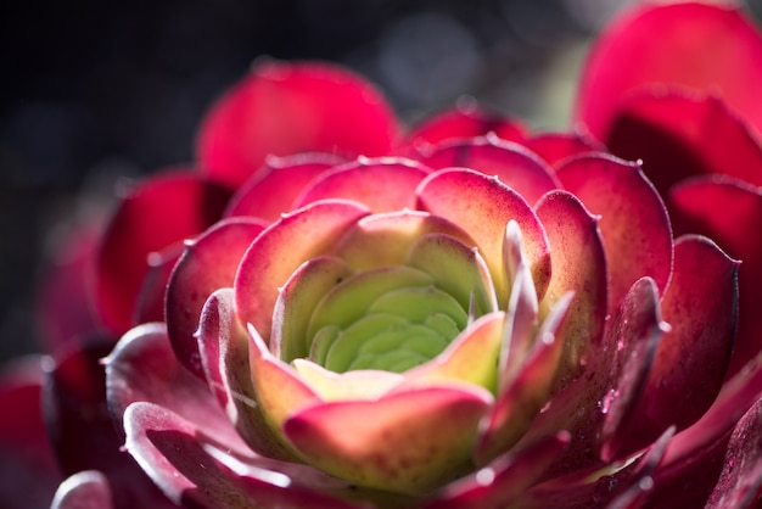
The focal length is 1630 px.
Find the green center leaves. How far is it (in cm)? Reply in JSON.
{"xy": [387, 308], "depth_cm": 26.9}
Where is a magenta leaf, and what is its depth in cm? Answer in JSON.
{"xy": [292, 118], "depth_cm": 31.8}
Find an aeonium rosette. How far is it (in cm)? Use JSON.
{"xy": [429, 336], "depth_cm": 26.5}
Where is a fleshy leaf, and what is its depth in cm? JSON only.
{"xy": [690, 339], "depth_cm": 24.9}
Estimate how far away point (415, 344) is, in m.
0.264
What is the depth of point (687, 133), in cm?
28.4
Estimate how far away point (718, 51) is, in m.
0.305
